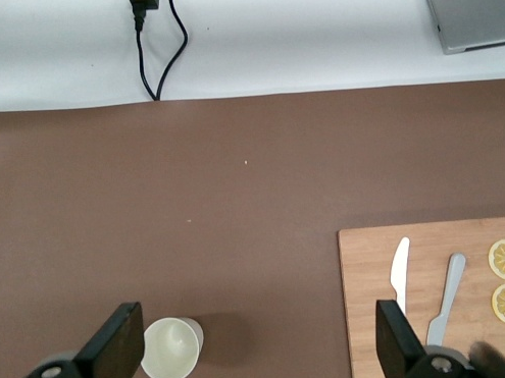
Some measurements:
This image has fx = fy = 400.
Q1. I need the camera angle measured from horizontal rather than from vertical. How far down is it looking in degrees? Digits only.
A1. 77

